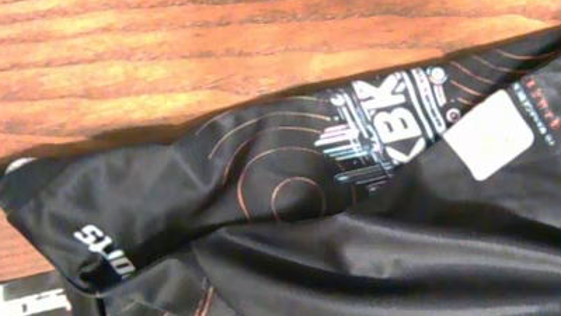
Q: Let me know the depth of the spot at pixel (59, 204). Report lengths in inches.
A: 7.9 inches
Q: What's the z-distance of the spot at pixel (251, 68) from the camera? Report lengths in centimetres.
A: 22.2 centimetres
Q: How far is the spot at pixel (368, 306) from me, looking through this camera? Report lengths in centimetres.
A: 19.5 centimetres
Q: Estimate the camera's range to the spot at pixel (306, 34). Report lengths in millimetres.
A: 218 millimetres
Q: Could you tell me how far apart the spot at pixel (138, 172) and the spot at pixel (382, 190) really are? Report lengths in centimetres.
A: 10.5 centimetres
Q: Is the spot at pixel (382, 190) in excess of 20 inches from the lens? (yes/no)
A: No
